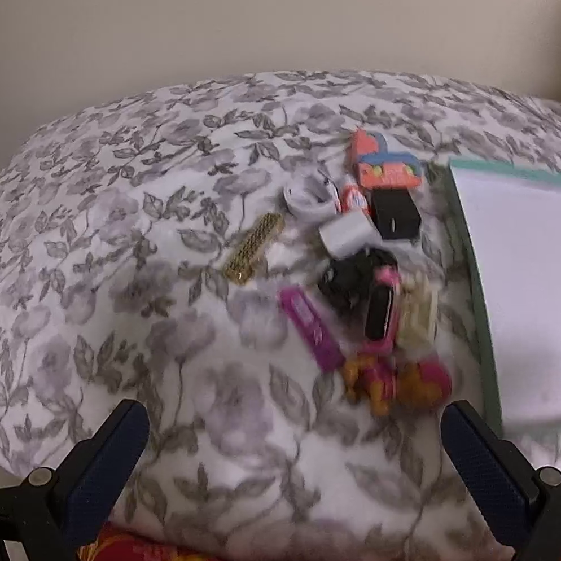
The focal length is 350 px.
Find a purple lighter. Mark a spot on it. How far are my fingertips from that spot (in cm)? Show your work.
Where the fingertips would meet: pixel (292, 394), depth ~ 13.1 cm
Purple lighter: pixel (295, 304), depth ~ 29.0 cm
Ahead = object depth - fingertip depth = 29.0 - 13.1 = 15.9 cm
Right of the fingertips ~ 0.2 cm
Down from the fingertips ~ -3.4 cm
Total distance = sqrt(ahead**2 + right**2 + down**2) = sqrt(15.9**2 + 0.2**2 + (-3.4)**2) = 16.3 cm
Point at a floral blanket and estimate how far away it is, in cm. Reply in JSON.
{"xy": [82, 291], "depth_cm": 33.5}
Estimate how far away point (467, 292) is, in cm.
28.9
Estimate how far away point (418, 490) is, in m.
0.21
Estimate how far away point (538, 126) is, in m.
0.41
